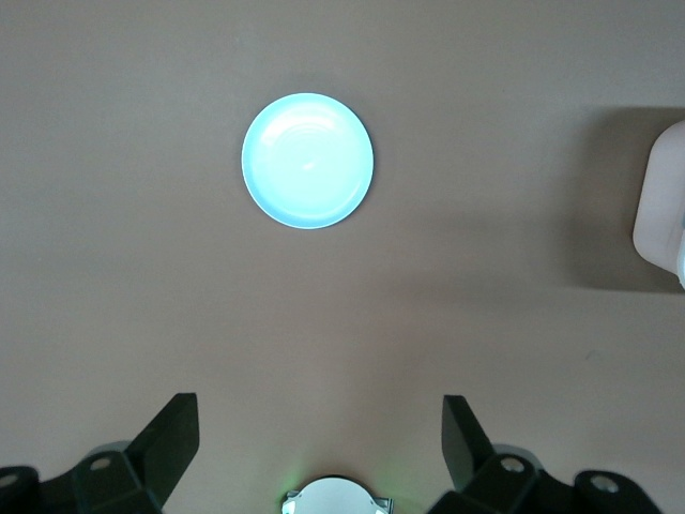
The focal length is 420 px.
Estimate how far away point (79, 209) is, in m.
0.634
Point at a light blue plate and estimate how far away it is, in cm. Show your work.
Position in the image: (307, 152)
Edges: (307, 93), (307, 228)
Size in pixels = 228 − 93 = 135 px
Physical size ≈ 18.4 cm
Depth = focal length × physical size / size in pixels = 420 × 18.4 / 135 = 57.2 cm
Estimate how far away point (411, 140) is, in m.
0.578
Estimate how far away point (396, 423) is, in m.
0.692
